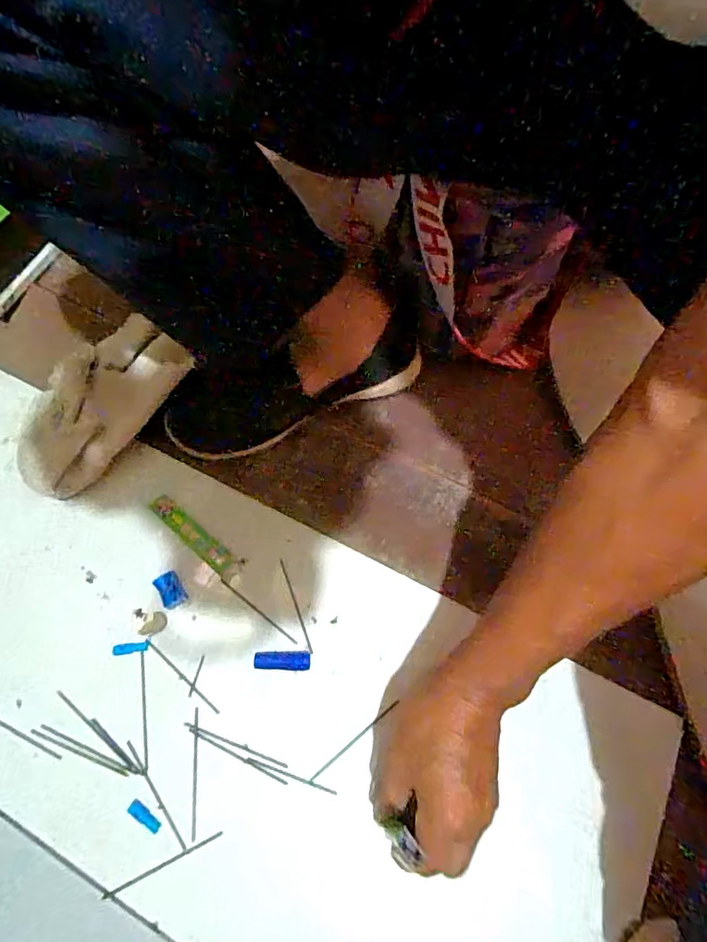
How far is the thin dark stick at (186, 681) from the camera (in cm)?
44.0
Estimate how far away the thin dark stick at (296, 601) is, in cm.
46.7
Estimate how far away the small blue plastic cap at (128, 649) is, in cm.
44.8
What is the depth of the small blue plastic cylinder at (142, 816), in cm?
39.4
